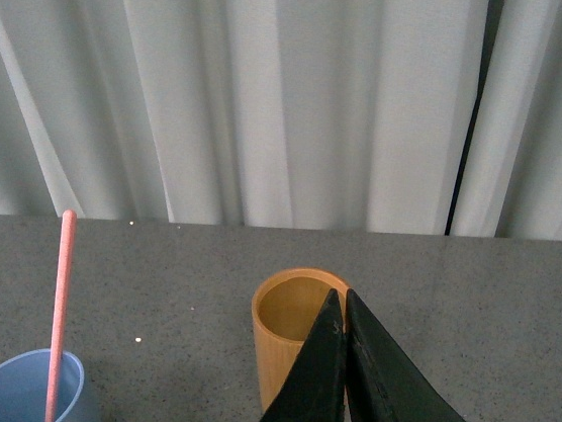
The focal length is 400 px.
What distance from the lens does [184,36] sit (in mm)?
490

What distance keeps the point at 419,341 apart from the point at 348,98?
31.1 cm

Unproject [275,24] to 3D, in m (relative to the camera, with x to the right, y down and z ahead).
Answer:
(-0.006, -0.208, 0.448)

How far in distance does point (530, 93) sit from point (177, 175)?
1.550 feet

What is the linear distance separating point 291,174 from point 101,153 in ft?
0.952

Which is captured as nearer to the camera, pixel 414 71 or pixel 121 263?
pixel 414 71

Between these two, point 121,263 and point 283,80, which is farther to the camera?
point 121,263

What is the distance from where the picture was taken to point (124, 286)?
1.707ft

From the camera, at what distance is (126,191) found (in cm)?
67.3

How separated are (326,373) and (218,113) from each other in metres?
0.535

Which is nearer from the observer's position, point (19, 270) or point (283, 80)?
point (283, 80)

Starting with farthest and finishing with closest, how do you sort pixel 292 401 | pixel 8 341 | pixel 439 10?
pixel 8 341 > pixel 439 10 > pixel 292 401

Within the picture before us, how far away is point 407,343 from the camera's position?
425mm

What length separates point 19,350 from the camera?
442 millimetres

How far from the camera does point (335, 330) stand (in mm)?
81

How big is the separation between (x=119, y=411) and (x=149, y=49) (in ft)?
1.296

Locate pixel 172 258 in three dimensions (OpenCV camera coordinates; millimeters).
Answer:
(-151, 66, 566)

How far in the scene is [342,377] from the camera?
7.3cm

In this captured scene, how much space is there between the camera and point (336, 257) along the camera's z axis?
21.87 inches

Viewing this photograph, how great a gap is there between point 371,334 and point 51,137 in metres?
0.618

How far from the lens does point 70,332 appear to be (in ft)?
1.505

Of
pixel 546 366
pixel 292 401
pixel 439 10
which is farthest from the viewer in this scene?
pixel 439 10

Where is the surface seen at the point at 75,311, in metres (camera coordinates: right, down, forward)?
(-0.245, 0.120, 0.488)
